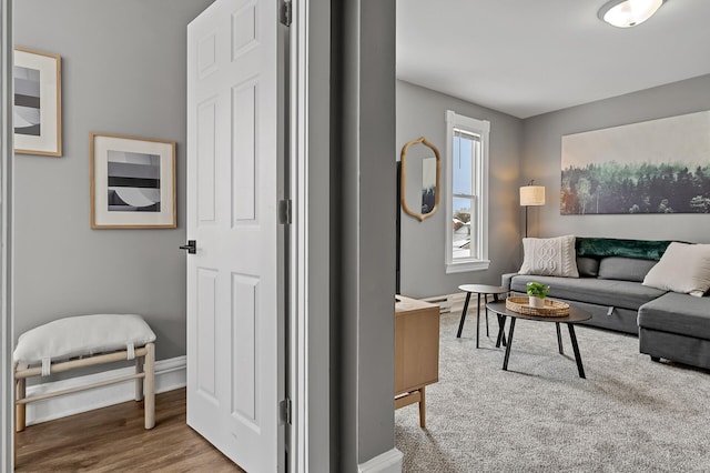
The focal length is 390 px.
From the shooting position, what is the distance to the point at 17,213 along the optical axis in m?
2.05

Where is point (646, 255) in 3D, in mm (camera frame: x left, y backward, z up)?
(-3127, -4195, -208)

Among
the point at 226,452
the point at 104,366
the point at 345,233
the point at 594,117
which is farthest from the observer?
the point at 594,117

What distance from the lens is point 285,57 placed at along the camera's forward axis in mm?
1446

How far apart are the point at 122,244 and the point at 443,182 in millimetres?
3380

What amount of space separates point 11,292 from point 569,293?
14.7ft

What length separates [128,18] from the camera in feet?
7.59

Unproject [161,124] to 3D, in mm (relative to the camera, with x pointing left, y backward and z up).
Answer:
(1220, -2463, 703)

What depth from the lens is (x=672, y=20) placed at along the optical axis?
2986mm

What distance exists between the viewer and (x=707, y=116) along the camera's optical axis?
13.3ft

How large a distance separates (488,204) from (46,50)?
15.3 feet

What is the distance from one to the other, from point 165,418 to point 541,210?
5.12 m

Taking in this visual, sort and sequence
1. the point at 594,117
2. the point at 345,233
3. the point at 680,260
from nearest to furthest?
the point at 345,233
the point at 680,260
the point at 594,117

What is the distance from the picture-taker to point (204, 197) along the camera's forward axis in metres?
1.90

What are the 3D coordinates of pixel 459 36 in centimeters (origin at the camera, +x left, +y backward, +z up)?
(-87, -325, 167)

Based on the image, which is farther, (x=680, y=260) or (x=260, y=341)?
(x=680, y=260)

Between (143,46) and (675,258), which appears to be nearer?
(143,46)

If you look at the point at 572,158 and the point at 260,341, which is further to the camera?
the point at 572,158

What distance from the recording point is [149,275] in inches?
95.6

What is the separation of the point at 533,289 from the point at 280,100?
230 cm

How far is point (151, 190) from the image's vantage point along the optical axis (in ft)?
8.01

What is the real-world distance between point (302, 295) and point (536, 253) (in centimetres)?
416

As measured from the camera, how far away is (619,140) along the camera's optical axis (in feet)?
15.2
